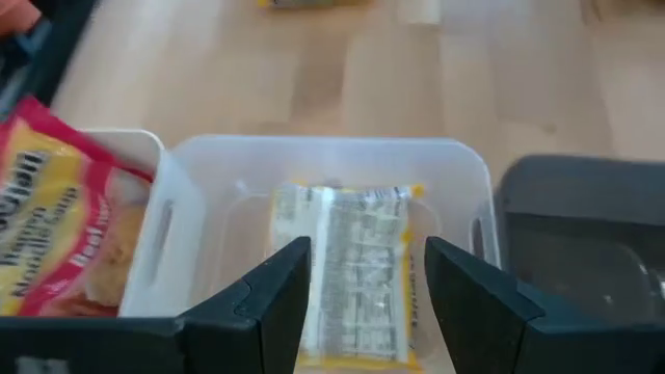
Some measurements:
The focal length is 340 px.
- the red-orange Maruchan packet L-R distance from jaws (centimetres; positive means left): 17.6
